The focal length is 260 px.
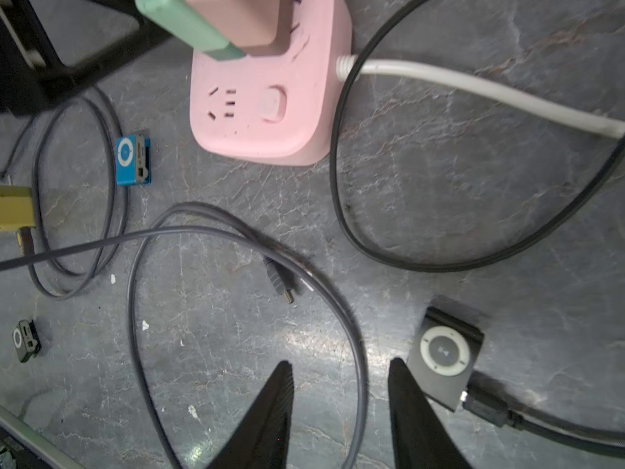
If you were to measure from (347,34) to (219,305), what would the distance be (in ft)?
0.63

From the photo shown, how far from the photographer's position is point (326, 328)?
0.17 meters

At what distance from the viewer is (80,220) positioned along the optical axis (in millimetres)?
309

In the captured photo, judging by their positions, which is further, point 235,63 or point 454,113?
point 235,63

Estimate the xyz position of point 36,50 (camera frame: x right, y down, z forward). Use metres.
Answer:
(-0.122, -0.076, 0.127)

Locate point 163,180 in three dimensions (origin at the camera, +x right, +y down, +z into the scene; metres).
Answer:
(-0.128, -0.044, 0.240)

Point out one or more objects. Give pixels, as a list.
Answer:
- black cable (333, 162)
- grey cable (130, 296)

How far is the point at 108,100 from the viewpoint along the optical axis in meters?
0.28

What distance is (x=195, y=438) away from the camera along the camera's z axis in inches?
9.18

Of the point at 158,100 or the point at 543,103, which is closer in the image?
the point at 543,103

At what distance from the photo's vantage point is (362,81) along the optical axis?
0.15 m

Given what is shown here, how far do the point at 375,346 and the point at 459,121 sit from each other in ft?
0.41

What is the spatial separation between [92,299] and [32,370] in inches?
7.02

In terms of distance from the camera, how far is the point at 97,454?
31.0 cm

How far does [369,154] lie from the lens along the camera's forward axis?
0.494 feet

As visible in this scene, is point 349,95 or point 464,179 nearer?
point 464,179

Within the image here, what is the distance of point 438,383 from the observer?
129mm
